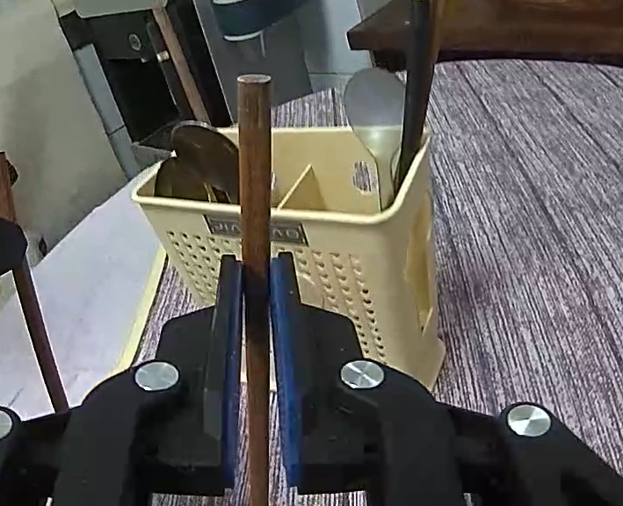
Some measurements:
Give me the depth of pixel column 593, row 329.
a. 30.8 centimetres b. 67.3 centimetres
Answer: a
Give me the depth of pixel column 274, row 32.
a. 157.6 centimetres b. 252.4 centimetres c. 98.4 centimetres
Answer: c
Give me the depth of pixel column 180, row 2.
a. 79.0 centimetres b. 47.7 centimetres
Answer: a
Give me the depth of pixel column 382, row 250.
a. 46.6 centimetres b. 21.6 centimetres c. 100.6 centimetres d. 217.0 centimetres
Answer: b
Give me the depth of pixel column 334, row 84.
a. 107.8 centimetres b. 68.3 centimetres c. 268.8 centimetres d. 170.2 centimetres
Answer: a
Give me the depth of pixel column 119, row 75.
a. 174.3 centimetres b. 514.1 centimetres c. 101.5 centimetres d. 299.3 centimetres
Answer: c
